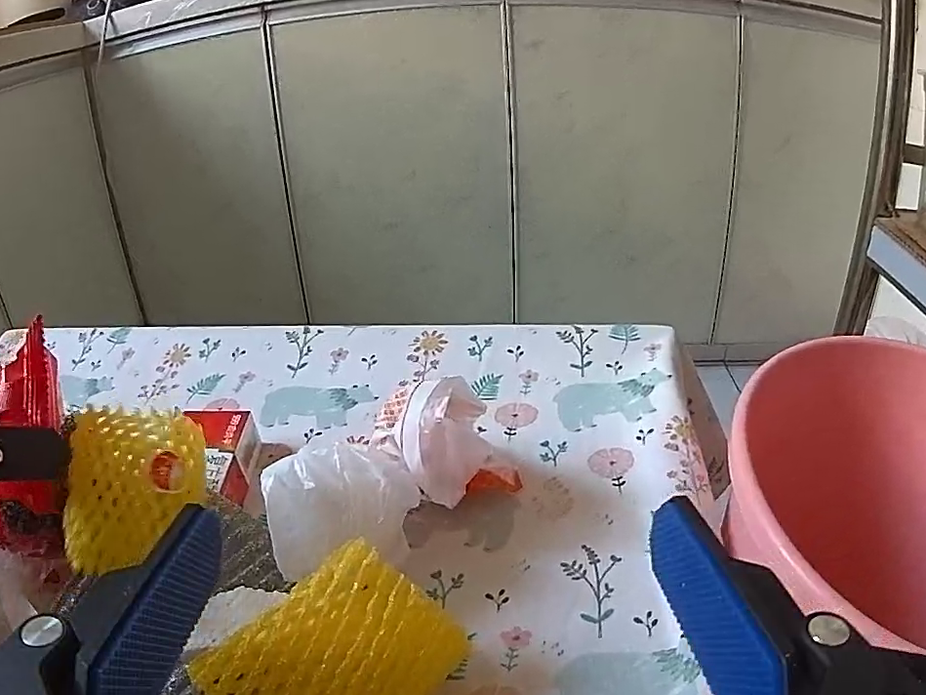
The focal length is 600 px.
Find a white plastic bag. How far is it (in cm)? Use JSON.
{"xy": [328, 492], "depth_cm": 20.8}
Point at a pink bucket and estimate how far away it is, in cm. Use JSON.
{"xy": [903, 492], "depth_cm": 29.3}
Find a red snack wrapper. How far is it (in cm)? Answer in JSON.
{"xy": [20, 514], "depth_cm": 19.3}
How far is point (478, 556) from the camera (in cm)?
24.6
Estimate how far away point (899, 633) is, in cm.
28.6
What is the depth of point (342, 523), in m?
0.206
